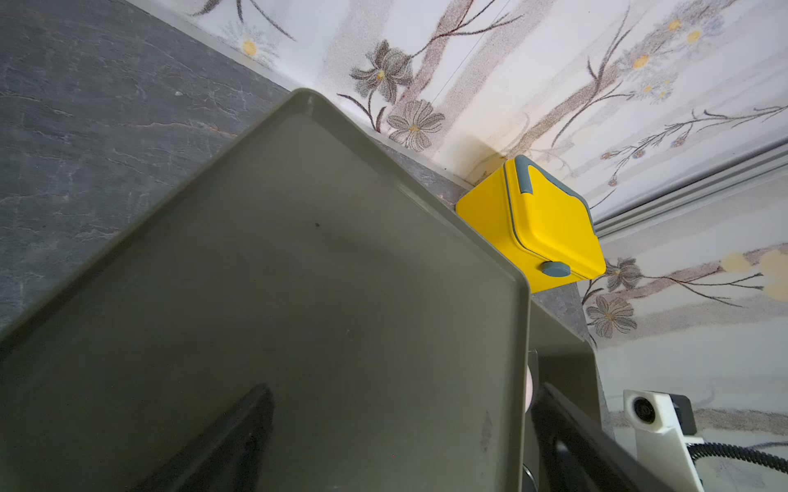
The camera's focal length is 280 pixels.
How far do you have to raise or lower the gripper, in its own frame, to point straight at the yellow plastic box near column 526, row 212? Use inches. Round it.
down: 2 inches

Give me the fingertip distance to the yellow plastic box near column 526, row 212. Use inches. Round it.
14 inches

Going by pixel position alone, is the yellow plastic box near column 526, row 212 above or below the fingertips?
above

